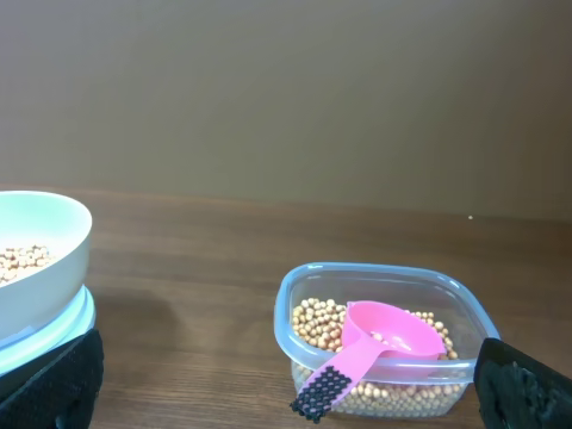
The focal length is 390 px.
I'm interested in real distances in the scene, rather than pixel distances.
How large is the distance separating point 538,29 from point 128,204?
0.633 meters

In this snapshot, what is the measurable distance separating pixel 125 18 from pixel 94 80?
0.329 ft

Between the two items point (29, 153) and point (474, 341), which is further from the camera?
point (29, 153)

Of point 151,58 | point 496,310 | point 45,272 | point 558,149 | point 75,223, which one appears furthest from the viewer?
point 558,149

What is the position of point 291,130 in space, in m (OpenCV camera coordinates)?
(0.008, -0.127, 0.585)

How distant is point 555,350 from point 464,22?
41.9 centimetres

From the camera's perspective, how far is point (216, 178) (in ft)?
2.044

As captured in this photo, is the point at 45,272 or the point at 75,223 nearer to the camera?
the point at 45,272

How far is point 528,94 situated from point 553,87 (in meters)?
0.035

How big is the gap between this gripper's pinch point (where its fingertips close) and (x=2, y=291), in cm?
23.2

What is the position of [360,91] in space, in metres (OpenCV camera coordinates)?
(0.108, -0.179, 0.557)

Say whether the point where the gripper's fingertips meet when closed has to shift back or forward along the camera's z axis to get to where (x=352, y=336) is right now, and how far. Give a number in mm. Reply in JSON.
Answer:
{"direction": "forward", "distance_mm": 182}

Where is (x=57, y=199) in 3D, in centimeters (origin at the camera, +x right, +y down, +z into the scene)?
(-21.2, -1.4, 35.9)

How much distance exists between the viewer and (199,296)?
40.6 cm

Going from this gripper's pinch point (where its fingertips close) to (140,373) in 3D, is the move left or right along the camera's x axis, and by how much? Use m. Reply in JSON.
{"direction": "left", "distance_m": 0.119}

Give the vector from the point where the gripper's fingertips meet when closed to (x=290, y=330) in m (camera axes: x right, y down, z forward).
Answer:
(0.002, 0.045, 0.169)

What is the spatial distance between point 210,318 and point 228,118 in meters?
0.318

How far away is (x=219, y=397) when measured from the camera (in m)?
0.298

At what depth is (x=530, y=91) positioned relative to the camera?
1.809ft

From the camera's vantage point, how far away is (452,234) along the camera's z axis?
1.886 feet

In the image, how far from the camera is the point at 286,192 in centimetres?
63.1

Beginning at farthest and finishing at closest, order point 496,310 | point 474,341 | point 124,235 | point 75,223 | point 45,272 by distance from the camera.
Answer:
point 124,235 > point 496,310 > point 75,223 > point 474,341 > point 45,272

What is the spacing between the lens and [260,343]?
35.1cm

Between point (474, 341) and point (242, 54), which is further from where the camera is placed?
point (242, 54)

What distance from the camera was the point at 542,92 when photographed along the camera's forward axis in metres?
0.552

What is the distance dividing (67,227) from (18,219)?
0.161ft

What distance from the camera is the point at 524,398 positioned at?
7.5 centimetres
